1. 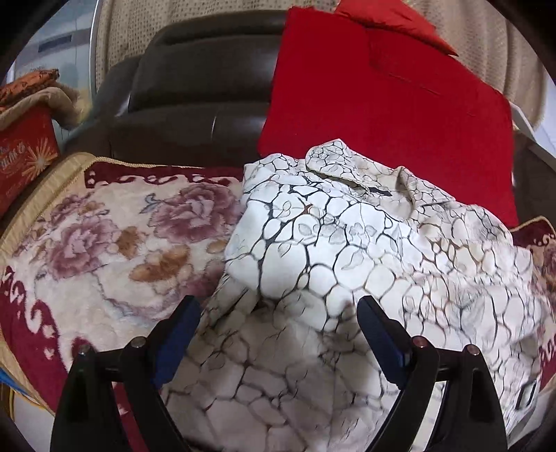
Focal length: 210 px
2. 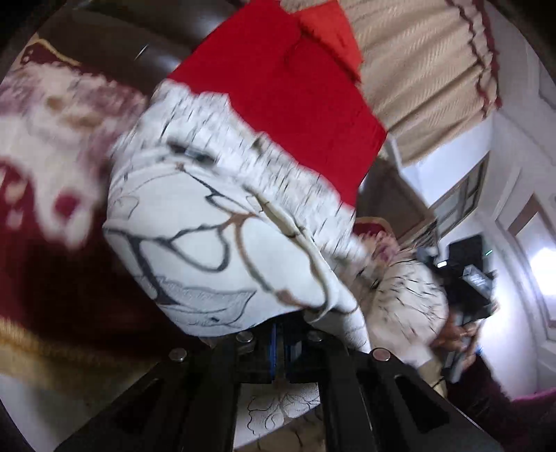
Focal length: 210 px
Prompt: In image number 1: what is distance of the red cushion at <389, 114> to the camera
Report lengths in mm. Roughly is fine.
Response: 432 millimetres, roughly.

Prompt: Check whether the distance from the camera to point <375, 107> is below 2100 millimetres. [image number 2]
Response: Yes.

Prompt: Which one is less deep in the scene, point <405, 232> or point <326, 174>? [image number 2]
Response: Should be point <326, 174>.

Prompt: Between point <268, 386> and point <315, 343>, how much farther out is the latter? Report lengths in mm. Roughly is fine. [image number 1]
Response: About 24 millimetres further away.

